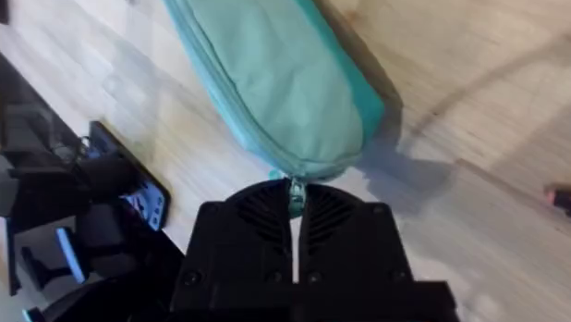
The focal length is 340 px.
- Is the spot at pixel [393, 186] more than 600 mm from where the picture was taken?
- No.
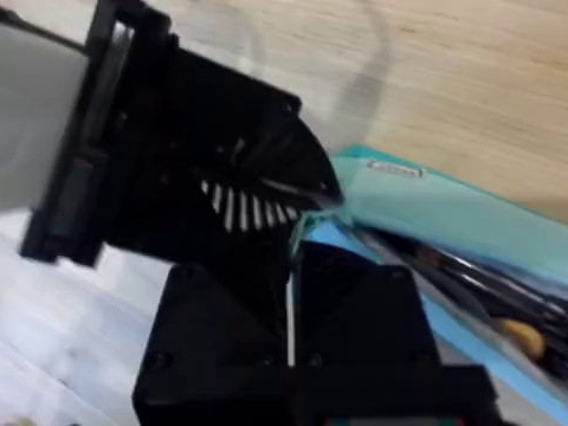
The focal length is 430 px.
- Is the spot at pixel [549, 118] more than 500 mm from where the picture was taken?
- No.
